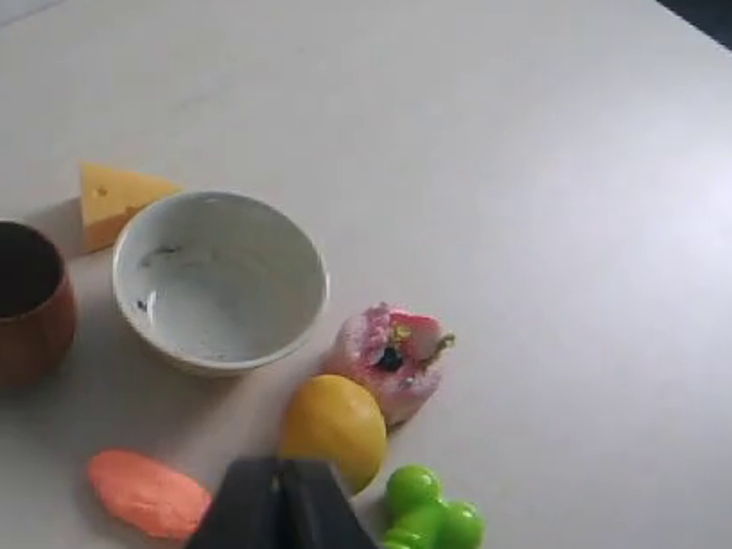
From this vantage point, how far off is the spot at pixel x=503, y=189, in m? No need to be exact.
0.68 m
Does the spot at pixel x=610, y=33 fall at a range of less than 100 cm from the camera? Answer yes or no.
yes
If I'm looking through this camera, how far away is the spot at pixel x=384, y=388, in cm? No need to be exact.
51 cm
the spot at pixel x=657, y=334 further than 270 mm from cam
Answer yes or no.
yes
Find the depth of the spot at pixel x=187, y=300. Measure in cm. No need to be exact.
54 cm
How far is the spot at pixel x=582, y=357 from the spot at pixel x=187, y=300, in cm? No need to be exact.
27 cm
